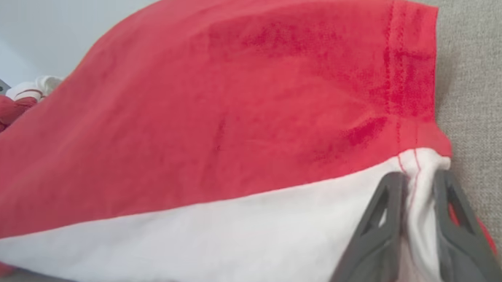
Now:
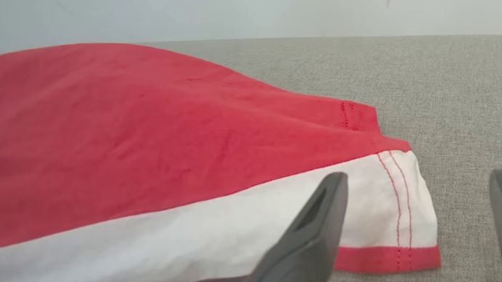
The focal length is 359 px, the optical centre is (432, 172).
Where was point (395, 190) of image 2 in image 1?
moved
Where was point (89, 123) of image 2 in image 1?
[174, 69]
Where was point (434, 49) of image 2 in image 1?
out of view
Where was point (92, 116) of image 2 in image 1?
[176, 61]
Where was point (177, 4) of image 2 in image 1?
out of view
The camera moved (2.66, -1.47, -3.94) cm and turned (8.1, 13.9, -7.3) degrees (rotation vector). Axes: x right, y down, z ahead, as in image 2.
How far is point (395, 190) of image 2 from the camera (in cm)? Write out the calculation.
Match in image 1: it moved, so can't triangulate
Depth ~ 15.4 cm
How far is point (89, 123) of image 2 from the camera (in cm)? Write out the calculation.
Match in image 1: (174, 69)
Lens distortion: too large to triangulate
Depth ~ 15.5 cm
